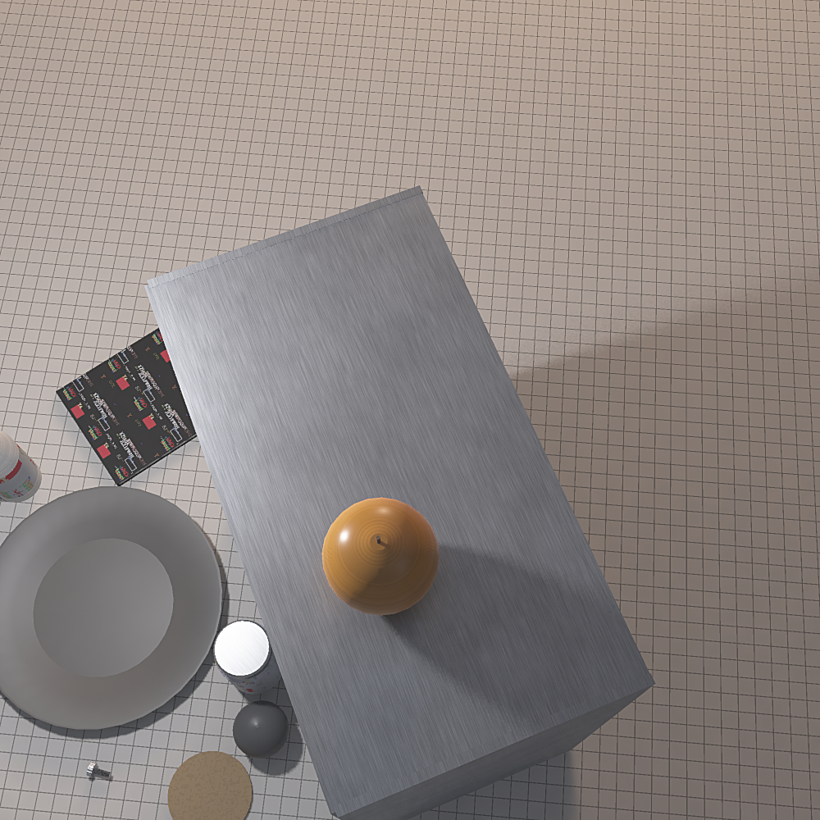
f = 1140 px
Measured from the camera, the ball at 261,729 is 112.7 centimeters away.
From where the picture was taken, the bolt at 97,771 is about 115.9 centimeters away.
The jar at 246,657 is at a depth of 110.8 centimeters.
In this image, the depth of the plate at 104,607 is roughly 122.7 centimeters.
